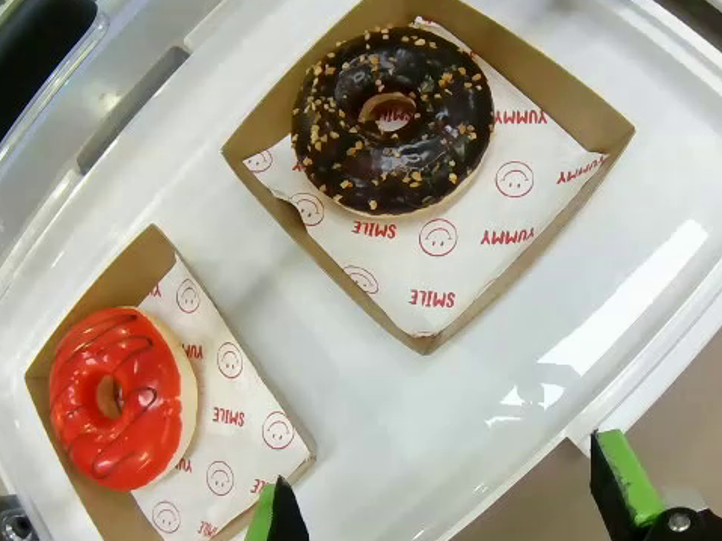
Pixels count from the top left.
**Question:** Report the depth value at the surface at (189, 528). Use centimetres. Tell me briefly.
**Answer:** Depth: 23 cm.

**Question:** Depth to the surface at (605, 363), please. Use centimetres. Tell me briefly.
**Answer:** 22 cm.

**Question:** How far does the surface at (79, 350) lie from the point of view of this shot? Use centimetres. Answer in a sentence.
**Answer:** I'd say 23 cm.

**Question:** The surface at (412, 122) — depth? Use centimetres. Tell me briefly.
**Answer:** 24 cm.

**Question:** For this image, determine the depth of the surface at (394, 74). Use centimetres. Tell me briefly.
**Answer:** Estimated at 24 cm.

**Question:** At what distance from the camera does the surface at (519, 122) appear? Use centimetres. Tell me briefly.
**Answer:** 25 cm.

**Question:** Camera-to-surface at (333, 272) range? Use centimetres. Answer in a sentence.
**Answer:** Its depth is about 24 cm.

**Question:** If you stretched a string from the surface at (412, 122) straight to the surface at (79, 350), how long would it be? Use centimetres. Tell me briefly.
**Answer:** ~19 cm

